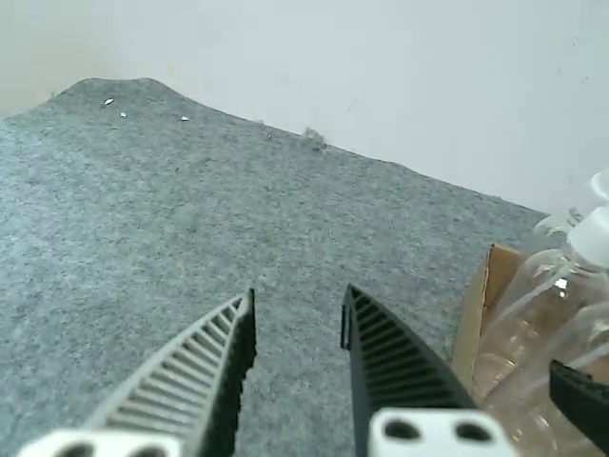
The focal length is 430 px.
Give me the range from the camera to the spot at pixel (225, 189). Answer: 369 millimetres
camera to the spot at pixel (519, 26) distance pls Answer: 377 millimetres
Say the depth of the spot at pixel (96, 114). Answer: 449 millimetres
How far off is the spot at pixel (595, 92) from whoever took this picture? Answer: 380 millimetres
How far apart are the spot at pixel (595, 92) and the spot at pixel (475, 164) in real space, point to point? Answer: 118 millimetres
